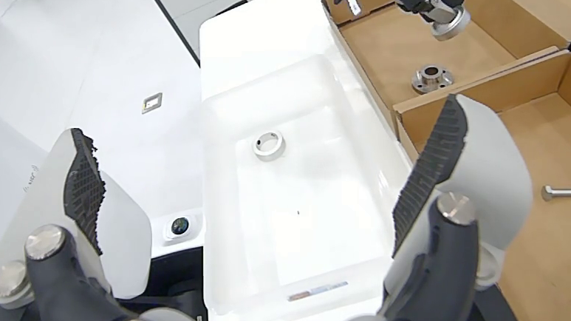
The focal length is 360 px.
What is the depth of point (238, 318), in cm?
39.8
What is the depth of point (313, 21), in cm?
72.4
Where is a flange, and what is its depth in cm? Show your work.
Position in the image: (426, 78)
Edge pixels: (411, 84), (450, 72)
Size in the image = √((450 − 411)² + (84 − 72)²) = 41 px
Physical size ≈ 5.7 cm
Depth = focal length × physical size ÷ size in the image = 360 × 5.7 ÷ 41 = 50.0 cm
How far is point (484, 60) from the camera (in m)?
0.509
